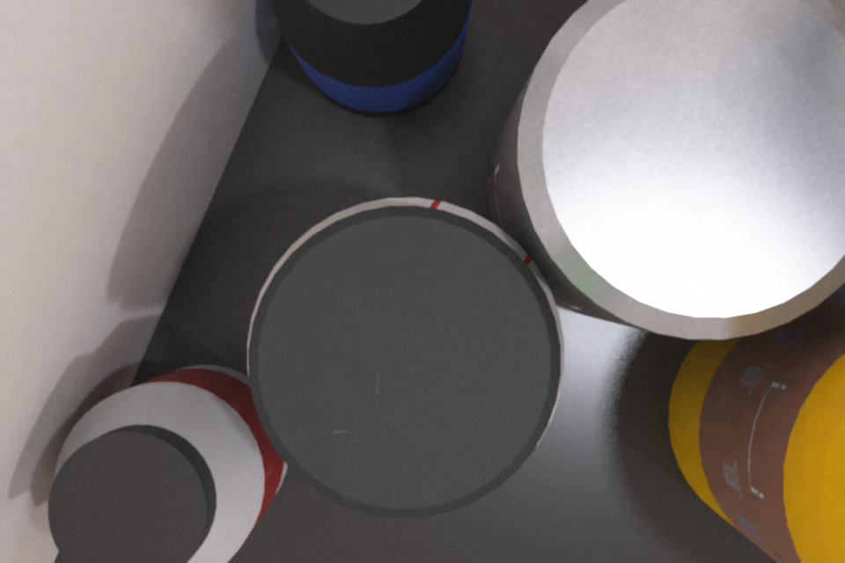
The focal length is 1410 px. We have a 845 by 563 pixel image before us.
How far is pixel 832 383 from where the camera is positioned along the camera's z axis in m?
0.238

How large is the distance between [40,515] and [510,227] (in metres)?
0.125

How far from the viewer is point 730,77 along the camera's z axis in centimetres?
23.9

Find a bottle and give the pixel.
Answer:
(165, 472)

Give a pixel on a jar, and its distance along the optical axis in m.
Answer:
(405,357), 0.250 m

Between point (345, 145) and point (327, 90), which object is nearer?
point (327, 90)

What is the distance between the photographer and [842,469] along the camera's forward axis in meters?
0.219

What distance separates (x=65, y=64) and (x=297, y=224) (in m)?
0.166

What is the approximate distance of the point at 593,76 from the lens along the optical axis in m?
0.239

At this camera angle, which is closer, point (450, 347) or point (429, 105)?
point (450, 347)

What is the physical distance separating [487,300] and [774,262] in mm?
50

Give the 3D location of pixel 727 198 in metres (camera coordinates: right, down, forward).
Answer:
(0.052, -0.014, 0.239)

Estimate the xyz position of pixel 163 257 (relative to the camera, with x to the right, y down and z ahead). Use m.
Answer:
(-0.061, -0.006, 0.331)

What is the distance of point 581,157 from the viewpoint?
0.239 meters

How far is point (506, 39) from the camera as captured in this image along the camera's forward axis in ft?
1.185

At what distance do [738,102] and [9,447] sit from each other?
0.477ft

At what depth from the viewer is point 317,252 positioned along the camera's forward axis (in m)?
0.250

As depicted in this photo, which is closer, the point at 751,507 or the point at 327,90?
the point at 751,507

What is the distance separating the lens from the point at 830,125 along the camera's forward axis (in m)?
0.239
